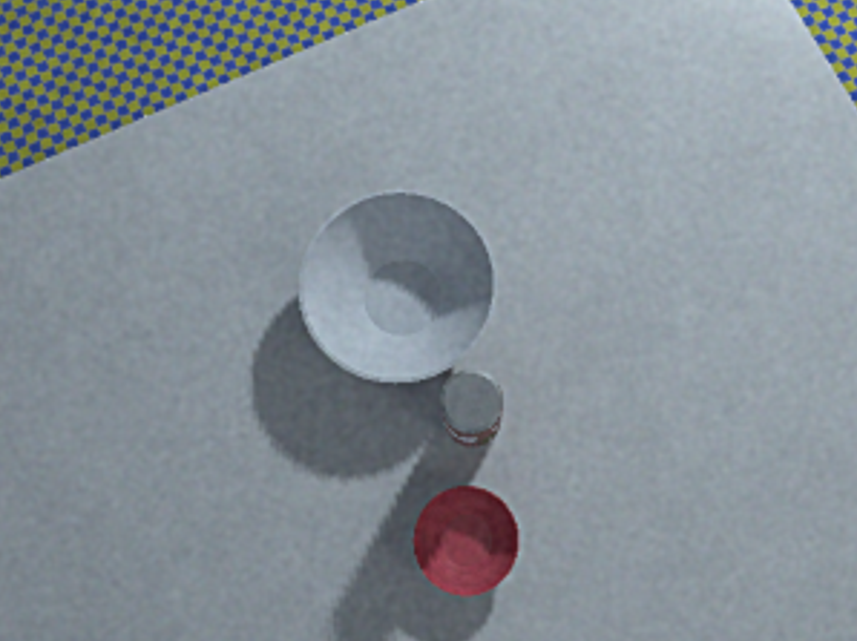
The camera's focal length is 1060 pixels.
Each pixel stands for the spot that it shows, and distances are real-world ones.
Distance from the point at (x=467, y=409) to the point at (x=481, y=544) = 168mm
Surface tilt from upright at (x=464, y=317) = 42 degrees
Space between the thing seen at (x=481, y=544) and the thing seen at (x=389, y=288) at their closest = 101mm
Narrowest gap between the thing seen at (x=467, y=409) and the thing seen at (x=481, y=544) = 36mm
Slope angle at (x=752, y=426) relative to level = 0 degrees
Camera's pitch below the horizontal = 78 degrees
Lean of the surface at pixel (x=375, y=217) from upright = 39 degrees
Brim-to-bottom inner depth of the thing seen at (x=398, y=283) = 58mm
